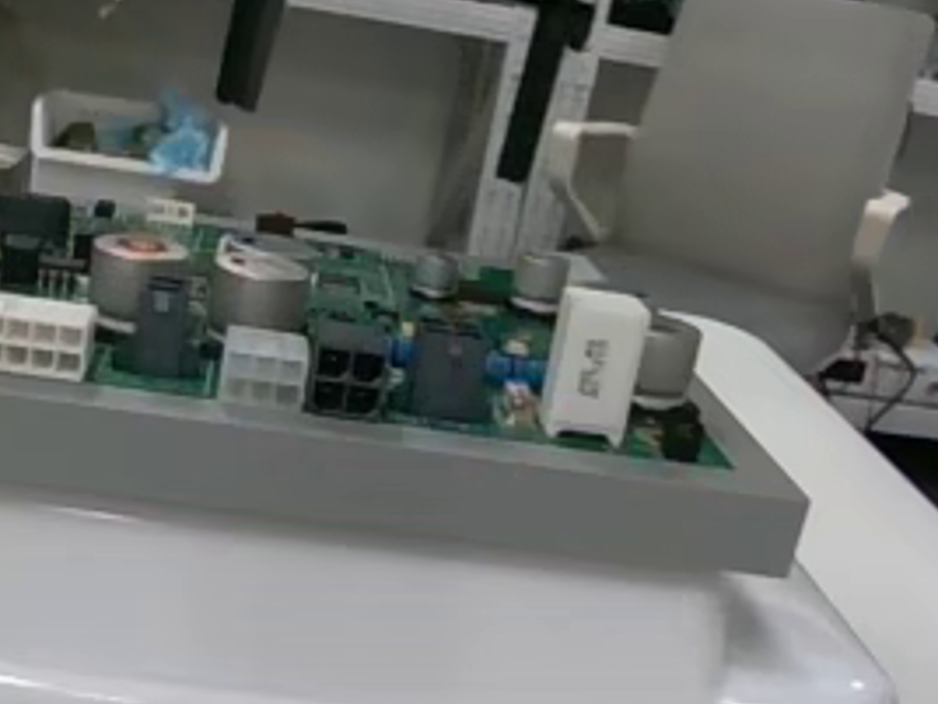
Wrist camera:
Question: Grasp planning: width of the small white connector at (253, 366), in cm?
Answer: 1.4 cm

